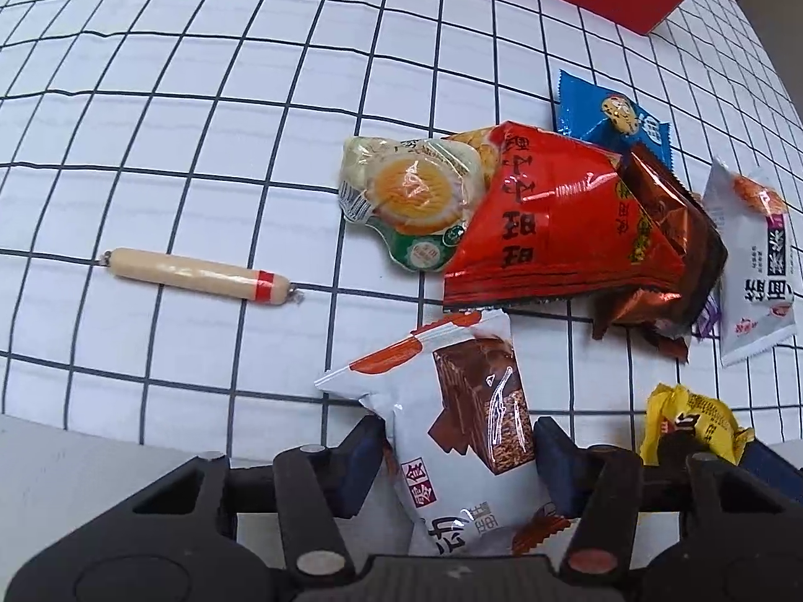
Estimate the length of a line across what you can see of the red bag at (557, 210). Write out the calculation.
Real span ≈ 6.8 cm
Endpoints: (550, 132), (565, 297)
Span in pixels = √((565 - 550)² + (297 - 132)²) = 166 px
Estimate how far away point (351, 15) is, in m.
0.227
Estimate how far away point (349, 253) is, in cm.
19.3
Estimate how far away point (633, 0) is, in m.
0.285
